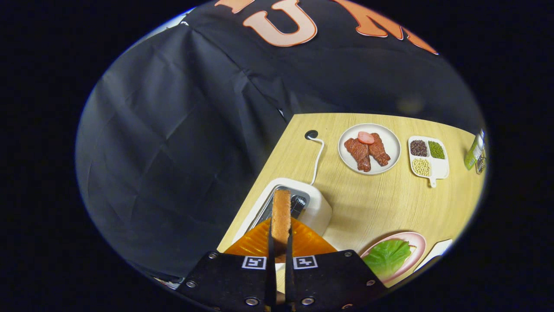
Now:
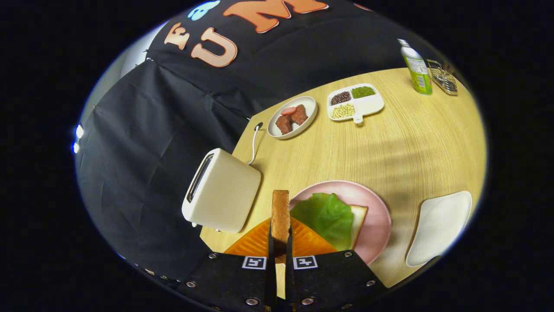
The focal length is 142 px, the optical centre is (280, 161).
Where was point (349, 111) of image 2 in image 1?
[426, 169]
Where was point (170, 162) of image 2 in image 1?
[178, 149]
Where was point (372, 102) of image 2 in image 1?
[442, 167]
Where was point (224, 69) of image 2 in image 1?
[279, 50]
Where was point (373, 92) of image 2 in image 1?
[443, 155]
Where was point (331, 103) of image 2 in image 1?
[412, 151]
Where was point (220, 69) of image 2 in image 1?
[274, 47]
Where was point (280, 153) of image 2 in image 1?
[354, 188]
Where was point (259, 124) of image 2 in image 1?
[312, 132]
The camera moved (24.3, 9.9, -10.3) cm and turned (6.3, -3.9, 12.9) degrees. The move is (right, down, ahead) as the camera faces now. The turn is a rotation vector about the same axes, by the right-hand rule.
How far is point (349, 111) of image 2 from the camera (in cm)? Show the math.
In image 1: (426, 169)
Lens distortion: too large to triangulate
Depth ≈ 31.0 cm
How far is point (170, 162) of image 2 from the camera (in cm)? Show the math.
In image 1: (178, 149)
Lens distortion: too large to triangulate
Depth ≈ 72.5 cm
